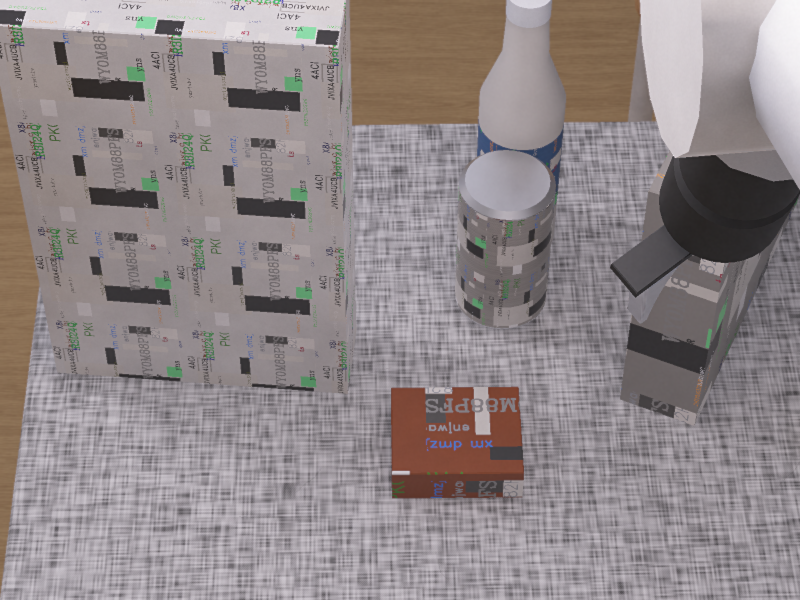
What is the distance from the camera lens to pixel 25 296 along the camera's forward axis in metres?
2.607

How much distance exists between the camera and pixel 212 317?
4.493 ft

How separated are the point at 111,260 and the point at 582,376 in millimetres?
340

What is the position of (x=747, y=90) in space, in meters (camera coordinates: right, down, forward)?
(0.116, -0.070, 0.679)

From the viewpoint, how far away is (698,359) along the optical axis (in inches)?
53.17

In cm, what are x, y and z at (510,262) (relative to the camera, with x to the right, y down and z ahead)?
(7.6, -2.6, 140.0)

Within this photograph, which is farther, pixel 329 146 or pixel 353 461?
pixel 353 461

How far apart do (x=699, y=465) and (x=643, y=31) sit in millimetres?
665

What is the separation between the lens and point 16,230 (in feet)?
8.799

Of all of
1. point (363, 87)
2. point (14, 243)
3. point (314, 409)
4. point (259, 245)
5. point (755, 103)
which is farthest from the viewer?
point (363, 87)

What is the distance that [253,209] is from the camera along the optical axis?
128.5cm

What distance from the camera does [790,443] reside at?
1.393 metres

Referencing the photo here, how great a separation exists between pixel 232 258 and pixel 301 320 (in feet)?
0.236

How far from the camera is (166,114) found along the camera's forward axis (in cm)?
122.8

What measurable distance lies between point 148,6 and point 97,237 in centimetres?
18.6

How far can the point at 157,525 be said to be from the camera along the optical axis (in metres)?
1.348
